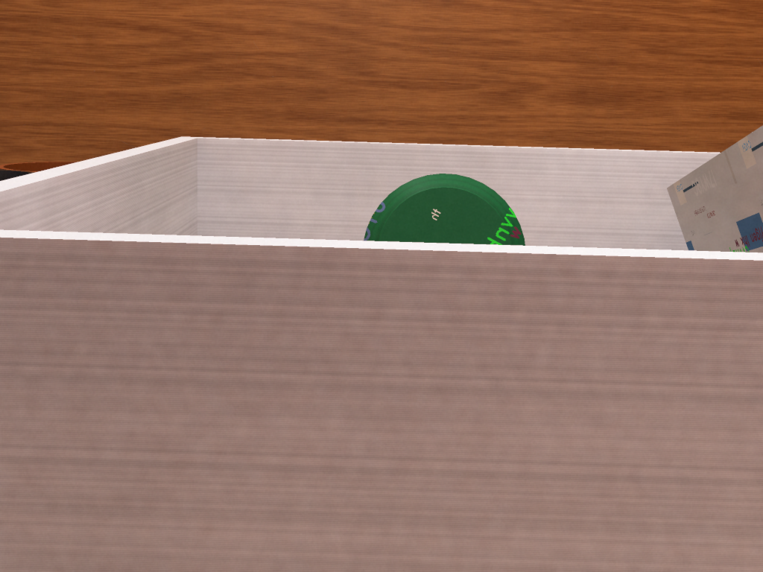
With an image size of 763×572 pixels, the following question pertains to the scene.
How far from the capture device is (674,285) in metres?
0.217

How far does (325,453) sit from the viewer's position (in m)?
0.224

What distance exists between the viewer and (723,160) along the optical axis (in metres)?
0.462

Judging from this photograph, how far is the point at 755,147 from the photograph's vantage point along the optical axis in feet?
1.381

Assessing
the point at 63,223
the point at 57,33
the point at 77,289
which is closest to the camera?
the point at 77,289

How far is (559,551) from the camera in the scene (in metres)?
0.227

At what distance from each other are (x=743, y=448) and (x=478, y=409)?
0.178 feet

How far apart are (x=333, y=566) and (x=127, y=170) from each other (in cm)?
25.7

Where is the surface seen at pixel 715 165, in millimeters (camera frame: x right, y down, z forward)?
(144, -52, 473)

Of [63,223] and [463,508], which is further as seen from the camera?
[63,223]

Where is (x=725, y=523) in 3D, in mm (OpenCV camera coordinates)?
(71, 49, 226)

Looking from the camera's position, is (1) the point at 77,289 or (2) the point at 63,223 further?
(2) the point at 63,223

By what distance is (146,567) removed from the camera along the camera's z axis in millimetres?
229

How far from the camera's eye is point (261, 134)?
3.141ft

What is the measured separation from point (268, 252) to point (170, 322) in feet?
0.080

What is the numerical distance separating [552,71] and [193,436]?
80.5 cm

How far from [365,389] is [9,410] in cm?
7.2

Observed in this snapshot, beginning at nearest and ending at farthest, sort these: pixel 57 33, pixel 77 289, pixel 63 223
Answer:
1. pixel 77 289
2. pixel 63 223
3. pixel 57 33

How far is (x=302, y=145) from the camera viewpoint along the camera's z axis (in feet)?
1.969

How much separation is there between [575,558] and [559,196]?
0.395 m

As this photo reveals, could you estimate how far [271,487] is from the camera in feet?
0.740

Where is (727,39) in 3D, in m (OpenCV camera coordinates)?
(0.310, -0.221, 0.987)
